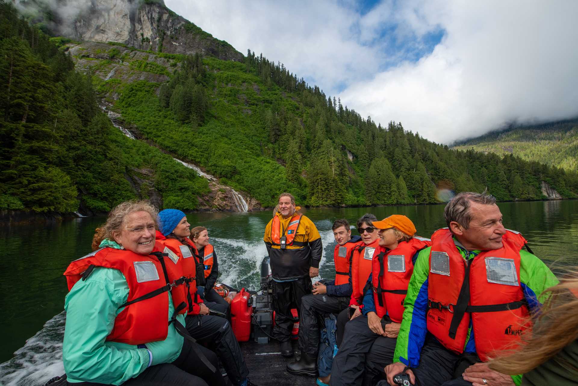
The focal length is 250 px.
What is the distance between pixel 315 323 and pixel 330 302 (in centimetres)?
33

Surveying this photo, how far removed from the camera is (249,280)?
8.42 metres

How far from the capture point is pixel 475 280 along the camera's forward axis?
1775 mm

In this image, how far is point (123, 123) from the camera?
47094 millimetres

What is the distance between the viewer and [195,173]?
39.0 metres

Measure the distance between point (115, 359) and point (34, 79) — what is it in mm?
26035

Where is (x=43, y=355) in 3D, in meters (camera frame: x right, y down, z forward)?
(-3.60, 2.37, 3.64)

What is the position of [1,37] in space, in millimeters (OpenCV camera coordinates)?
(-26315, -14155, 22719)

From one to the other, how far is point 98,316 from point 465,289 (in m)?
2.41

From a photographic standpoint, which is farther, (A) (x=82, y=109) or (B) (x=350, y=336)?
(A) (x=82, y=109)

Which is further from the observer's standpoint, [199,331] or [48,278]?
[48,278]

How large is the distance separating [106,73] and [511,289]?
7916cm

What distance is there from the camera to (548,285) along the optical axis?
1.64 meters

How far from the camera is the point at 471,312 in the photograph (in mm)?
1752

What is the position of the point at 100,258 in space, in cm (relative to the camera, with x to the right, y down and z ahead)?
(-122, 42, 162)

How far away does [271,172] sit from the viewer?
4750cm

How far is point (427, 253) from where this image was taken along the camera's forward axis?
7.06ft

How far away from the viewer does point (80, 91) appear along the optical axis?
29.7m

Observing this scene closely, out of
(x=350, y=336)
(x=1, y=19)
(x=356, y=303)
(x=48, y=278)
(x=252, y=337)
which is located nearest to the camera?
(x=350, y=336)

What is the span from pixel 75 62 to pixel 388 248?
8600 centimetres

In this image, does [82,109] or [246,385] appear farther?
[82,109]

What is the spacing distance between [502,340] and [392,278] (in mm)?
894

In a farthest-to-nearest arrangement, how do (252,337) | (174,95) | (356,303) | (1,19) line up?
(174,95) > (1,19) > (252,337) > (356,303)
